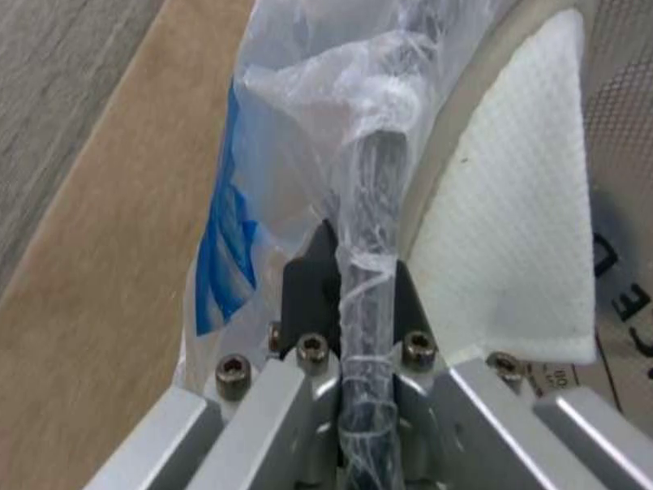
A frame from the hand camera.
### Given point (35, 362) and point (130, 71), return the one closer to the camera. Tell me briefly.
Of point (35, 362) and point (130, 71), the one in front from the camera's view is point (35, 362).

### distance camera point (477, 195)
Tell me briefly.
The depth of point (477, 195) is 0.148 m.

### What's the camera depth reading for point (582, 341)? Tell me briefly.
The camera is separated from point (582, 341) by 0.182 m.

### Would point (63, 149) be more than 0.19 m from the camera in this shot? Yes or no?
yes

